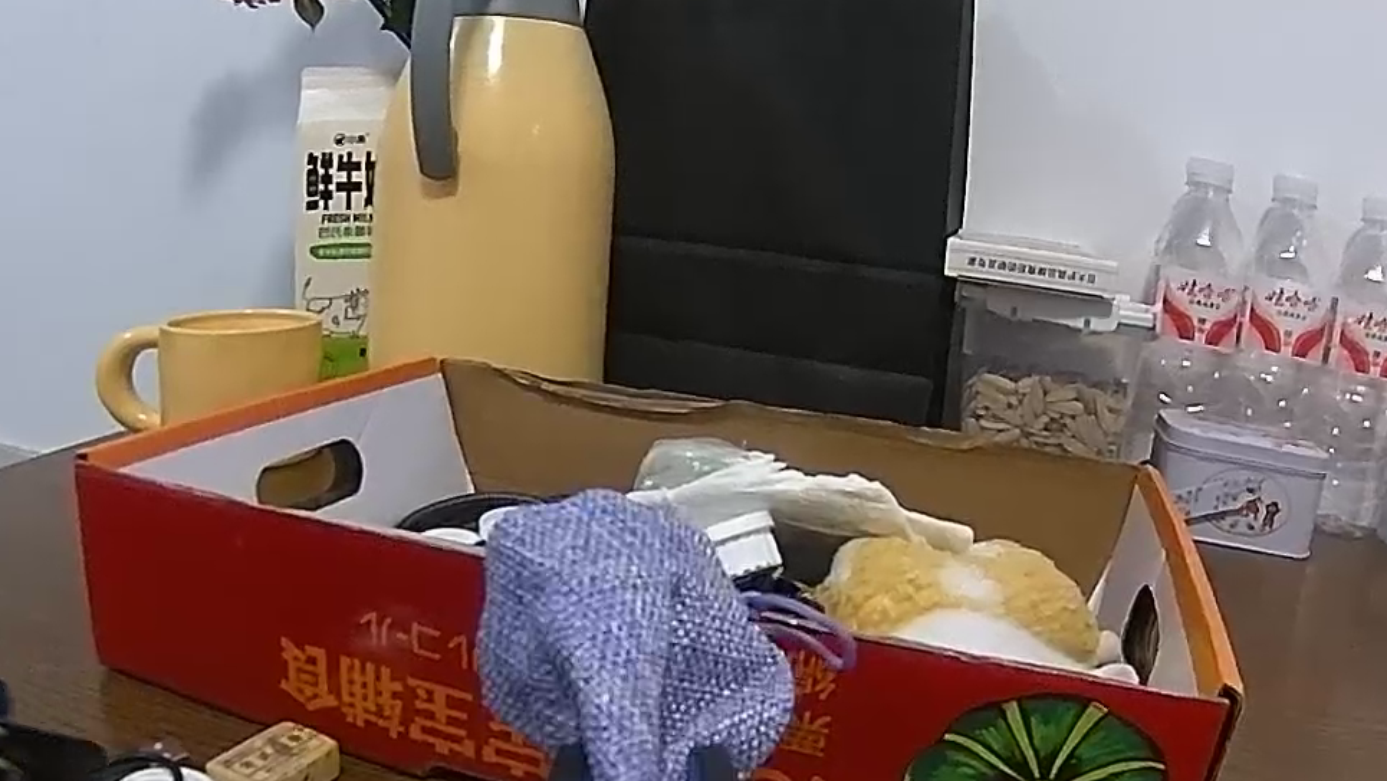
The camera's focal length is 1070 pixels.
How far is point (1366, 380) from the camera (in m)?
0.57
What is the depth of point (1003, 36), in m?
0.65
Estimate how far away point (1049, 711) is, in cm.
21.1
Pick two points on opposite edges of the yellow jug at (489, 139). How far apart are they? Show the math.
Real span ~ 12.7 cm
Endpoints: (383, 133), (612, 147)
Apparent span = sqrt((612 - 383)**2 + (147 - 133)**2) = 229 px
